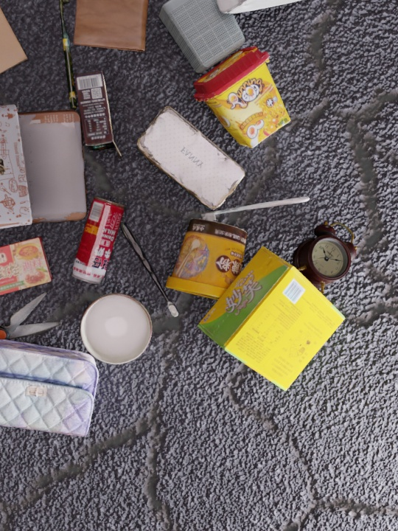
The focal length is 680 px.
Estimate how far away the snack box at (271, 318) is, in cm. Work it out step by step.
Edges: (230, 285), (316, 354)
Real size across the view ≈ 17.0 cm
Size in the image = sqrt((316 - 230)^2 + (354 - 285)^2) = 110 px
Distance from the camera = focal length * real size / size in the image = 680 * 17.0 / 110 = 105.1 cm
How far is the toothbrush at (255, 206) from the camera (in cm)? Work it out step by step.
Edges: (201, 218), (308, 196)
Real size across the view ≈ 17.9 cm
Size in the image = sqrt((308 - 201)^2 + (218 - 196)^2) = 109 px
Distance from the camera = focal length * real size / size in the image = 680 * 17.9 / 109 = 111.7 cm
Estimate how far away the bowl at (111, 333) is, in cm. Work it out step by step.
Edges: (79, 329), (152, 329)
Real size across the view ≈ 11.8 cm
Size in the image = 152 - 79 = 73 px
Distance from the camera = focal length * real size / size in the image = 680 * 11.8 / 73 = 109.9 cm
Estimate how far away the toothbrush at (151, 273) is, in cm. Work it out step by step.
Edges: (121, 221), (176, 316)
Real size across the view ≈ 18.0 cm
Size in the image = sqrt((176 - 121)^2 + (316 - 221)^2) = 110 px
Distance from the camera = focal length * real size / size in the image = 680 * 18.0 / 110 = 111.3 cm
